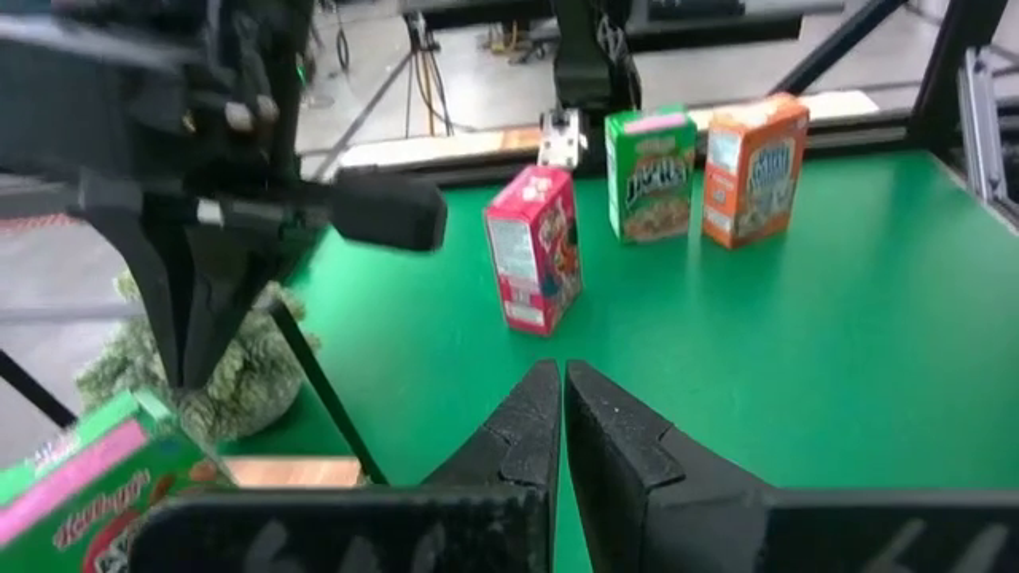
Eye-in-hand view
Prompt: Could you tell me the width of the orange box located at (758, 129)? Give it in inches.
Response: The orange box located at (758, 129): about 3 inches.

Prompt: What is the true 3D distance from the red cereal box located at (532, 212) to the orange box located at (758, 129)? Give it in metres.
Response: Looks like 0.21 metres.

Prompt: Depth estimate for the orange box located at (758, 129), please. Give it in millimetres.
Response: 423 millimetres.

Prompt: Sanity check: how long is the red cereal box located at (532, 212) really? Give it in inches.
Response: Best guess, 5 inches.

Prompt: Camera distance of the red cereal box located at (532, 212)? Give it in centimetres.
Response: About 37 centimetres.

